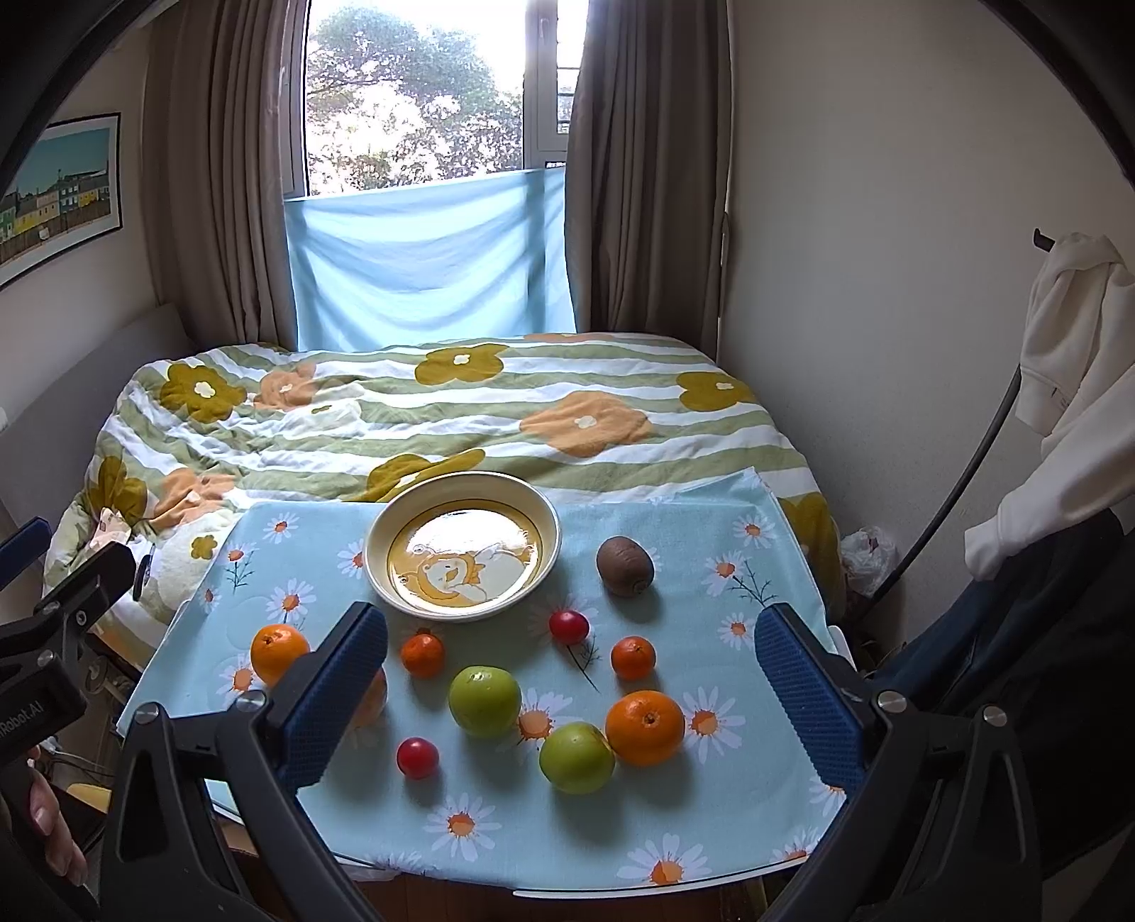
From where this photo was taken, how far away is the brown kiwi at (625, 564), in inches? Around 15.4 inches
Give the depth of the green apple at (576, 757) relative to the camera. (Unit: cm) Around 23.9 centimetres
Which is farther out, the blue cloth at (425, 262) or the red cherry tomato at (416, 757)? The blue cloth
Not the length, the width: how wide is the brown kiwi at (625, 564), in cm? Around 5.1 centimetres
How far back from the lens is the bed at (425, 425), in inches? Around 38.7 inches
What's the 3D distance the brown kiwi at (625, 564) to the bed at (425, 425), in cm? Around 74.0 centimetres
